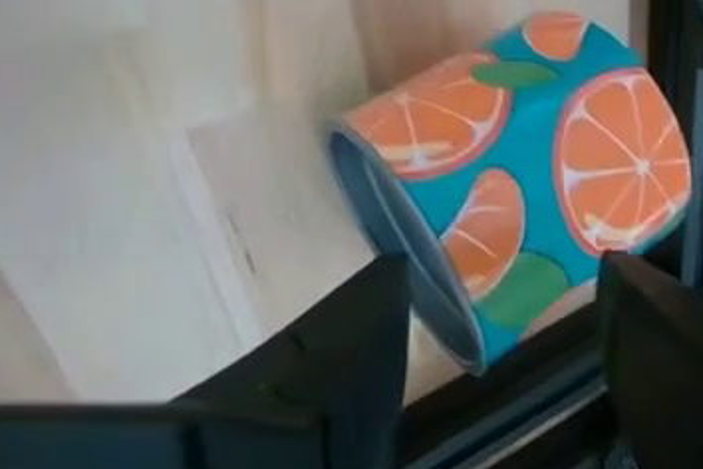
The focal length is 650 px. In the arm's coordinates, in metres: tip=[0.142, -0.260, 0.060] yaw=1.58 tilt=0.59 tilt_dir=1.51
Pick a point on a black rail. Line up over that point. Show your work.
Black rail: at (674, 46)
Where the gripper would land: (496, 270)
Error right in the image ≈ 0.102 m
Error up in the image ≈ 0.018 m
Image right, in the arm's axes = (cos(yaw), sin(yaw)) = (cos(1.58), sin(1.58)) = (-0.009, 1.000)
Image up, in the arm's axes = (-sin(yaw), cos(yaw)) = (-1.000, -0.009)
Move = error right × image right + error up × image up = 0.102 × (-0.009, 1.000) + 0.018 × (-1.000, -0.009) = (-0.019, 0.102) m
Target = tip + move = (0.142, -0.260) + (-0.019, 0.102) = (0.123, -0.158) m
Length of the move = √((-0.019)² + 0.102²) = 0.104 m
Lined up to begin with (within 0.02 m)? 0.104 ≥ 0.02, so no
